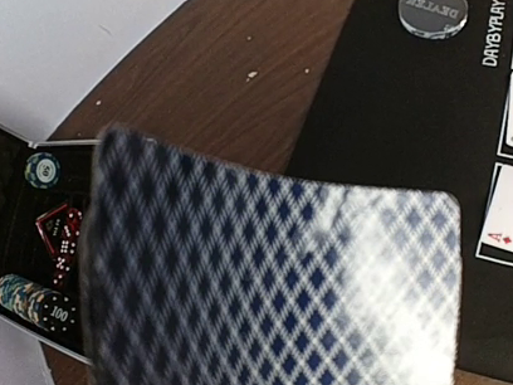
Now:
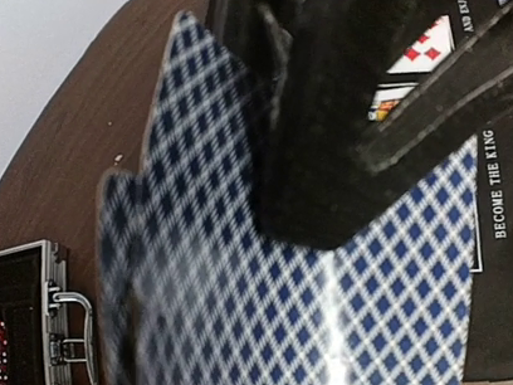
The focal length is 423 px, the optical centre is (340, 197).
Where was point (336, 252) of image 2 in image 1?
moved
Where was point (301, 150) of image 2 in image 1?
moved
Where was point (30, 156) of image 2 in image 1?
[151, 53]
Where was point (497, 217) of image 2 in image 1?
out of view
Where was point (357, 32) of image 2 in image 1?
moved
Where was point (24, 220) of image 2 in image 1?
[130, 115]
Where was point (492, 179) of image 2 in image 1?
out of view
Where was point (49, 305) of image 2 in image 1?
hidden
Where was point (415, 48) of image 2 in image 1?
out of view
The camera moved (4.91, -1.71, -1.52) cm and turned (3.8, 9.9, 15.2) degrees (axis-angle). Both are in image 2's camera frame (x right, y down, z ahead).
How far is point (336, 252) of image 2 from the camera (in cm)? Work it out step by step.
Match in image 1: it moved, so can't triangulate
Depth by eye: about 6.2 cm
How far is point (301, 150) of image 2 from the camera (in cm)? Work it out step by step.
Match in image 1: it moved, so can't triangulate
Depth by eye: about 5.2 cm
